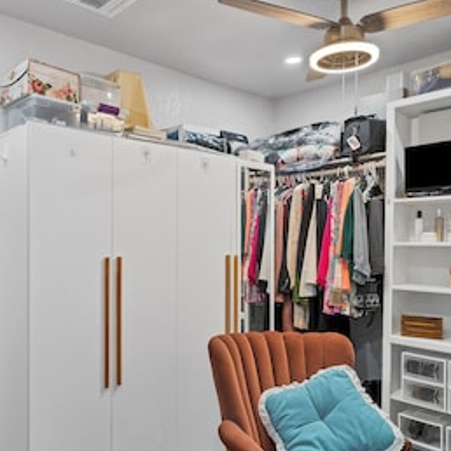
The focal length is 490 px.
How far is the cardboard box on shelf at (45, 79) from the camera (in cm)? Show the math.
Edge pixels: (1, 86), (81, 84)
Actual span ≈ 39.1 cm
Span in the image = √((81 − 1)² + (86 − 84)²) = 80 px
Distance from the camera = focal length × actual span / span in the image = 490 × 39.1 / 80 = 239.5 cm
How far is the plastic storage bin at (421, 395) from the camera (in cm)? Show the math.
Edge pixels: (402, 388), (444, 399)
Actual span ≈ 24.6 cm
Span in the image = √((444 − 402)² + (399 − 388)²) = 43 px
Distance from the camera = focal length × actual span / span in the image = 490 × 24.6 / 43 = 280.3 cm
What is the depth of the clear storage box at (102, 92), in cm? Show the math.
Edge pixels: (80, 90), (120, 91)
Actual span ≈ 21.4 cm
Span in the image = √((120 − 80)² + (91 − 90)²) = 40 px
Distance from the camera = focal length × actual span / span in the image = 490 × 21.4 / 40 = 262.1 cm
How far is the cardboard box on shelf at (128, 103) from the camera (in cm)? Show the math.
Edge pixels: (122, 70), (144, 130)
Actual span ≈ 37.0 cm
Span in the image = √((144 − 122)² + (130 − 70)²) = 64 px
Distance from the camera = focal length × actual span / span in the image = 490 × 37.0 / 64 = 283.3 cm
